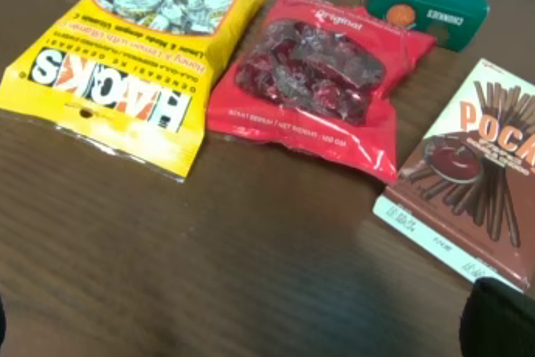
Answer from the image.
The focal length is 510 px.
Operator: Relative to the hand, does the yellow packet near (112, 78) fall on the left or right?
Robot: left
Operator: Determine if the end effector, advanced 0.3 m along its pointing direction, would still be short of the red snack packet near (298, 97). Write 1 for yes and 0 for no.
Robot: 0
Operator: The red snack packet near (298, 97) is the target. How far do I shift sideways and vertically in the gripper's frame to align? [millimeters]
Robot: right by 38 mm; down by 34 mm
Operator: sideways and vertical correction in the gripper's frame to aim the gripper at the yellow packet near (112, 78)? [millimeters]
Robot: left by 62 mm; down by 24 mm
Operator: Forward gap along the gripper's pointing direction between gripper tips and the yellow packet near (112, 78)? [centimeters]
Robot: approx. 18.4 cm
